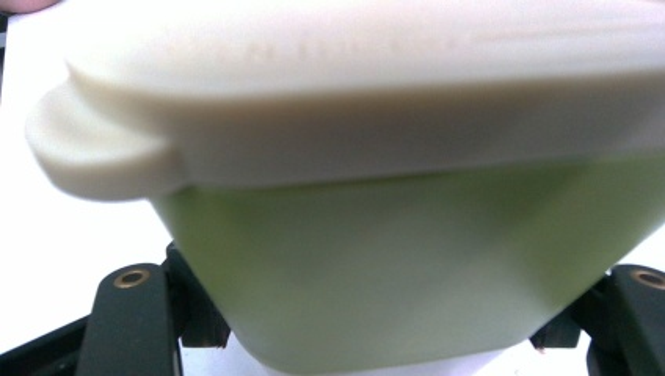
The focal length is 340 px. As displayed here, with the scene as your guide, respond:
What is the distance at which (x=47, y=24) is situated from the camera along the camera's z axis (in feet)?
1.03

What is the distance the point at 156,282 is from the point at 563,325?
0.09 metres

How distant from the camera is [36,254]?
0.15 metres

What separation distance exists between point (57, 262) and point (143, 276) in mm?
119

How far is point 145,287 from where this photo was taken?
67 mm

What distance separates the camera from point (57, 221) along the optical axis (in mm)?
167

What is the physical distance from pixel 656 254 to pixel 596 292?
111 millimetres

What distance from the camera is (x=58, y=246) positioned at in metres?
0.16

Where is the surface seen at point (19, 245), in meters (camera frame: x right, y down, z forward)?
(-0.146, 0.027, 0.159)

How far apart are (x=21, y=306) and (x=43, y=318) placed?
0.01 m

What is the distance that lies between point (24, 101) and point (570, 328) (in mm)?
325

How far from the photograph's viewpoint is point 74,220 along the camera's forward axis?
0.17 m

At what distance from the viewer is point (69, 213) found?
0.17 metres

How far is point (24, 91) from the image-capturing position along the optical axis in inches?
9.57

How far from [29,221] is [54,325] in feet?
0.22

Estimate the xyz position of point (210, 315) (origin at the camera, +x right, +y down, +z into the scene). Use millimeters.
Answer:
(-28, 30, 79)

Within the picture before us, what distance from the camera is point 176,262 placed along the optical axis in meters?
0.08

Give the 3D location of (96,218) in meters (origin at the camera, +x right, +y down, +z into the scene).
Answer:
(-0.117, 0.015, 0.168)
